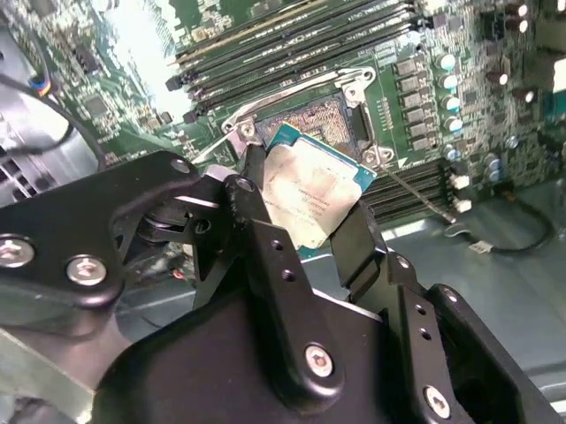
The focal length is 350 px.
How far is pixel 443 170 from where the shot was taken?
0.243 meters

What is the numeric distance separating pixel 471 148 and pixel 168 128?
0.207m

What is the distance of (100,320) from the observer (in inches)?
2.43

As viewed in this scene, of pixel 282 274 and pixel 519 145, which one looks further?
pixel 519 145

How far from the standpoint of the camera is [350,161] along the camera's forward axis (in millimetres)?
144

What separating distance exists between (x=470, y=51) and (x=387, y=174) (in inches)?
3.53

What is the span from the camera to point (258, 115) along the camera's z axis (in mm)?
226

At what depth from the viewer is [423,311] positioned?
98mm

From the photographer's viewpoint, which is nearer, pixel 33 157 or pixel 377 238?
pixel 377 238

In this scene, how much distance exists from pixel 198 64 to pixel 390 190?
0.510ft

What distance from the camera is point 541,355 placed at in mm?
161

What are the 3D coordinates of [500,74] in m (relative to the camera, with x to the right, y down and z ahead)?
(0.130, -0.080, 0.206)

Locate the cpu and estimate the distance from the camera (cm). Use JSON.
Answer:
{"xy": [312, 195], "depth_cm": 14.9}

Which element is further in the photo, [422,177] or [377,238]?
[422,177]

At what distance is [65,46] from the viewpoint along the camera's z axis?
0.206 meters

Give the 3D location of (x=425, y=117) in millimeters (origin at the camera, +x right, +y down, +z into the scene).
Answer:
(94, -61, 228)

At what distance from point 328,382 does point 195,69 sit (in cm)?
19.6

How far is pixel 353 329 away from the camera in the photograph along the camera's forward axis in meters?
0.086
